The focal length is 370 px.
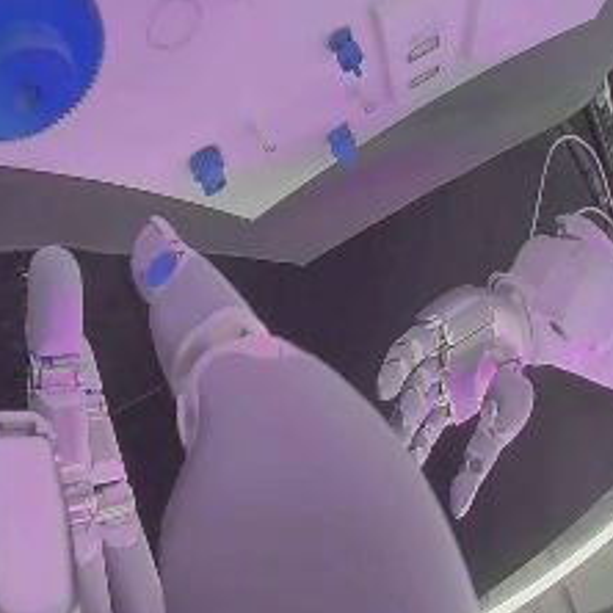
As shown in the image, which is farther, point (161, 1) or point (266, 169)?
point (266, 169)

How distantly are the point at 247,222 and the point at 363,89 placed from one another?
18.3cm

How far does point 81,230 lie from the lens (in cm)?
22.9

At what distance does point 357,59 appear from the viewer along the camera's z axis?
0.206 metres

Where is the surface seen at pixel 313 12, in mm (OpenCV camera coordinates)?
(11, -119, 179)

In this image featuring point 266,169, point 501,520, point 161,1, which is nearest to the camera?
point 161,1

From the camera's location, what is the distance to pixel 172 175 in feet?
0.801

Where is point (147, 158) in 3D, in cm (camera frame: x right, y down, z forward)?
(-9.0, -7.5, 21.1)

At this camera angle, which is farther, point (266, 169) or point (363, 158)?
point (363, 158)

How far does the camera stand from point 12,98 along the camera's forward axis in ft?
0.297

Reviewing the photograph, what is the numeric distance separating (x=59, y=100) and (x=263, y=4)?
0.097 meters

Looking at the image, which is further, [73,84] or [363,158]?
[363,158]

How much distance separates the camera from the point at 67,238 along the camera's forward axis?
8.85 inches

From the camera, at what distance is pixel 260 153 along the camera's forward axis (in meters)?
0.289

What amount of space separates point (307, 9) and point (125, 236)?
194 mm

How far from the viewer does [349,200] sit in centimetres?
53.7

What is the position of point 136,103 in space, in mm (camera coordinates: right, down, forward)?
(-76, -84, 166)

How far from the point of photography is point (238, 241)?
0.457 meters

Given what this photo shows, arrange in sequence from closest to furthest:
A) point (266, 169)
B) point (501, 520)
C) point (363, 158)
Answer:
point (266, 169) → point (363, 158) → point (501, 520)

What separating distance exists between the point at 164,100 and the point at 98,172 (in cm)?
5.3

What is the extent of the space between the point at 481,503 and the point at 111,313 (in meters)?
1.193

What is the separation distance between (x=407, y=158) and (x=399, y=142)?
0.250 feet

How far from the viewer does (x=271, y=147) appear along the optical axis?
29.1cm
